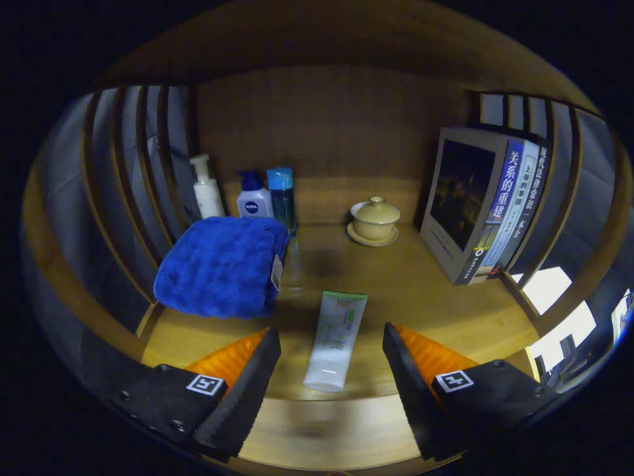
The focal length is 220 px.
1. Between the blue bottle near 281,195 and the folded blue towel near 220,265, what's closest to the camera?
The folded blue towel
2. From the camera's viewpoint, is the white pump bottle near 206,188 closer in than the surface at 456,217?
No
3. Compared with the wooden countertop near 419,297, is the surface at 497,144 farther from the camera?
No
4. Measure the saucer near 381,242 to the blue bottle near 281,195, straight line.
~192 millimeters
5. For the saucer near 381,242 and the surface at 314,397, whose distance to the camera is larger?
The saucer near 381,242
